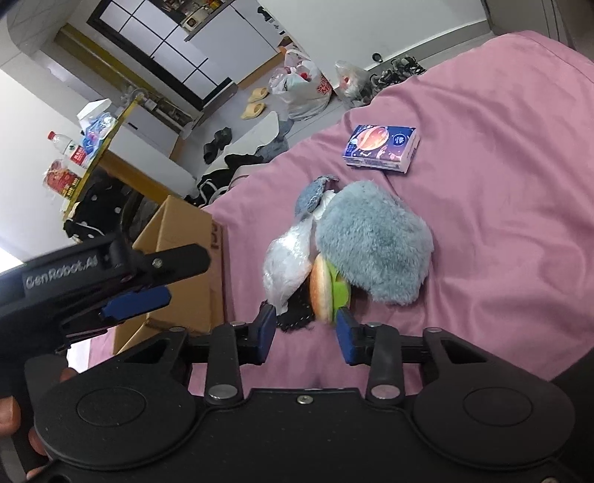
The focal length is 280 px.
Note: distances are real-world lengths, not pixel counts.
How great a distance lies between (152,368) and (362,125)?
0.952ft

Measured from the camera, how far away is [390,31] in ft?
2.847

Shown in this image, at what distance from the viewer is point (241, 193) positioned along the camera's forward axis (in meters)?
0.396

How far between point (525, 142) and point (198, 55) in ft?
9.564

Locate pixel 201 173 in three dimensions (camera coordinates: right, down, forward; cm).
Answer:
(-69.7, -49.0, 172.8)

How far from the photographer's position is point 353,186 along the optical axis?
0.191 metres

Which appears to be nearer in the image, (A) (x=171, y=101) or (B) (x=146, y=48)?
(B) (x=146, y=48)

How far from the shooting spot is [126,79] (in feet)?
6.626

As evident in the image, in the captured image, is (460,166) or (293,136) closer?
(460,166)

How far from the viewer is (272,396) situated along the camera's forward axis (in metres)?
0.056

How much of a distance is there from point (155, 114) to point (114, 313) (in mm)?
2882

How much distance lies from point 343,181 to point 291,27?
1.009 m

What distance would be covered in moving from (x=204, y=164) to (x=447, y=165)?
6.074 feet

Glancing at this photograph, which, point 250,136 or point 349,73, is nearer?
point 349,73

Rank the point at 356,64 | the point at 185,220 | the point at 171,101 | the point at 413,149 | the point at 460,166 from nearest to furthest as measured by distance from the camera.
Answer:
the point at 460,166, the point at 413,149, the point at 185,220, the point at 356,64, the point at 171,101

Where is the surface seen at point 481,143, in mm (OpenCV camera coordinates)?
(153, -89, 193)

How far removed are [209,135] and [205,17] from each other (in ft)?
3.375

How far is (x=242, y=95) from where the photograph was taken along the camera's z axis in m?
2.024

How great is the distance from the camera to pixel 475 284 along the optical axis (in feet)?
0.531

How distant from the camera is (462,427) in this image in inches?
1.57

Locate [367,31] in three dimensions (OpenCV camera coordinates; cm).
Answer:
(25.9, -89.5, 87.5)

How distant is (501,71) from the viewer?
0.199 m

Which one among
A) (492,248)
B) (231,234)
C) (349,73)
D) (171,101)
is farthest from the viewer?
(171,101)
